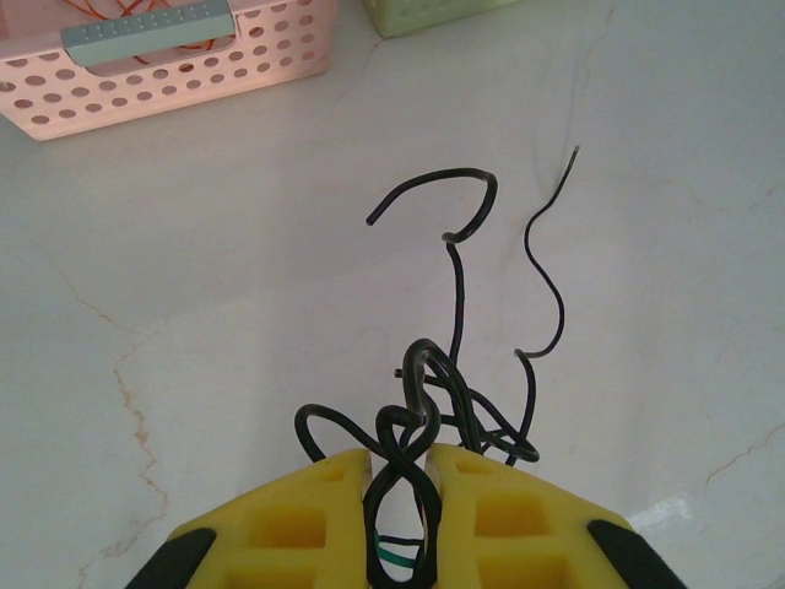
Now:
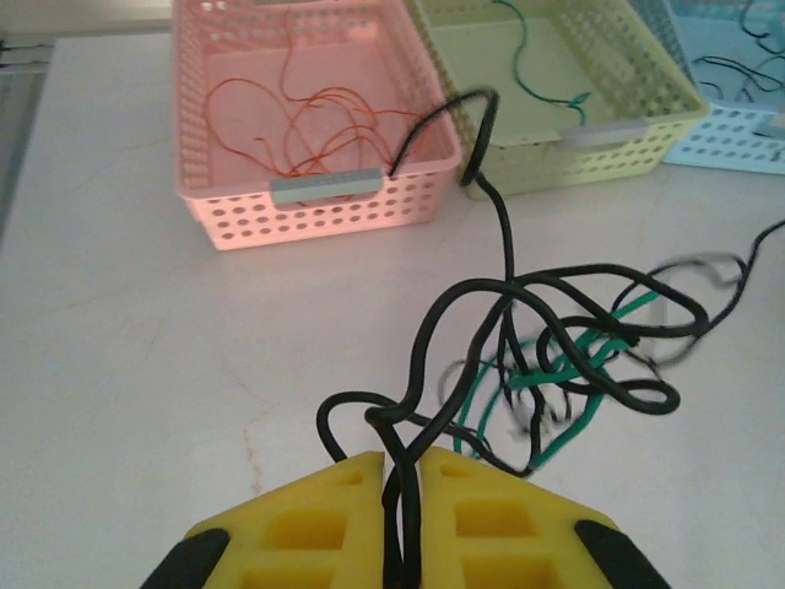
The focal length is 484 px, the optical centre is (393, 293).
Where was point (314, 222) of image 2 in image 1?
[161, 89]
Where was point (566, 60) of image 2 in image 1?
out of view
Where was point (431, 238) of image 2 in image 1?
[326, 96]
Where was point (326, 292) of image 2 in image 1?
[197, 183]
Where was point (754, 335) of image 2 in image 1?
[712, 183]
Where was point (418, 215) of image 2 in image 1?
[304, 65]
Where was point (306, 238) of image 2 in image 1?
[160, 112]
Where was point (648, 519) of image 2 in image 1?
[590, 405]
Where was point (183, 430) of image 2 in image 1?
[37, 381]
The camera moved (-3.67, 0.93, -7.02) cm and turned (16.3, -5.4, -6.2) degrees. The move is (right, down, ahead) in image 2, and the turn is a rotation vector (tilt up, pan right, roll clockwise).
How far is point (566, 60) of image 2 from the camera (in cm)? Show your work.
In image 1: out of view, so can't triangulate
Estimated depth ≈ 55.1 cm
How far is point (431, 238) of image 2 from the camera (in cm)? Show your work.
In image 1: (326, 96)
Lens distortion: small
Without the rotation = (326, 96) rotated by (-16.3, 5.4, 6.2) degrees = (388, 241)
Disparity in x = 388 - 431 = -43 px
Pixels from centre = 388 - 393 = -5 px
Depth = (focal length × move right - pixels from centre × move ahead) / disparity = (484 × (-3.67) - (-5) × (-7.02)) / (-43) = (-1776.28 - 35.1) / (-43) = -1811.38 / (-43) = 42.1 cm
